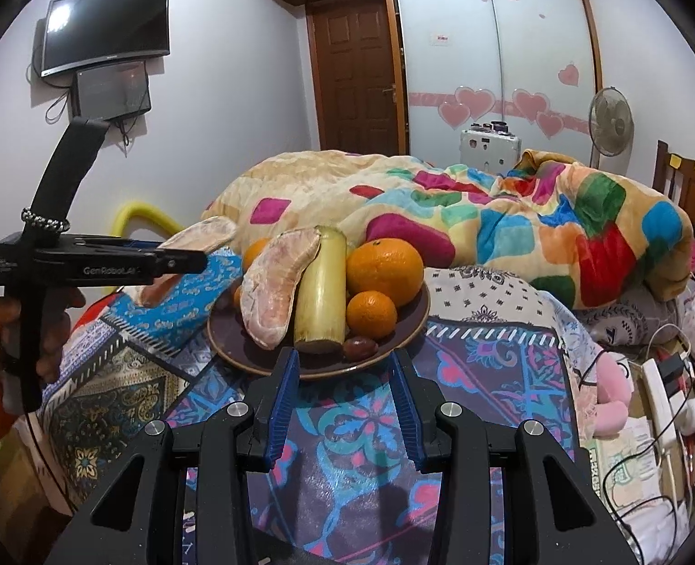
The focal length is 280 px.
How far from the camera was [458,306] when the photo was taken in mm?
245

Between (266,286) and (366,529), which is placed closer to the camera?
(366,529)

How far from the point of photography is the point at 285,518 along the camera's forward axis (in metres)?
0.104

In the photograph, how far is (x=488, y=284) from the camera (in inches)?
10.13

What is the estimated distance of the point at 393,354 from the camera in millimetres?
114

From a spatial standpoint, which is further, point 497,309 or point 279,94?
point 279,94

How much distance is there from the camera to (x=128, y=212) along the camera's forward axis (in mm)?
962

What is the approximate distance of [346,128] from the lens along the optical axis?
8.065ft

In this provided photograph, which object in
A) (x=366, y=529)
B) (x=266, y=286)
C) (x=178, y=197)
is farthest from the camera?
(x=178, y=197)

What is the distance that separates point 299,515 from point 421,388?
0.097 meters

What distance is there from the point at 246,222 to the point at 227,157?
1294mm

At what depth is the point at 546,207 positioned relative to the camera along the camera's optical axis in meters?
0.594

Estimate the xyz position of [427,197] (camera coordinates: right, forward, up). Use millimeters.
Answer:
(196, 655, 208)

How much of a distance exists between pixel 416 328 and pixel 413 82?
2.020 metres

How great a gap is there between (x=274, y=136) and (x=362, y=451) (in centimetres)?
237.9

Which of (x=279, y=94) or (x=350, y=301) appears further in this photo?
(x=279, y=94)

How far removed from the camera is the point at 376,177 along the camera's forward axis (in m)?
0.771

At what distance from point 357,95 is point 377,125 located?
0.359m

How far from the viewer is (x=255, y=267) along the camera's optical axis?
205 millimetres

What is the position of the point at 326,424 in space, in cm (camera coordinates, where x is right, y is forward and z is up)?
(-1.3, 15.7, -8.6)

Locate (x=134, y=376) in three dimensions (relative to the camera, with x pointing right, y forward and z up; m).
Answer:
(-0.191, 0.190, -0.084)

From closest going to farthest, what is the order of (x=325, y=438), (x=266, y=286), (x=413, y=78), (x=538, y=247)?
1. (x=325, y=438)
2. (x=266, y=286)
3. (x=538, y=247)
4. (x=413, y=78)

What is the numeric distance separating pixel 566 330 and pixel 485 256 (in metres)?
0.195
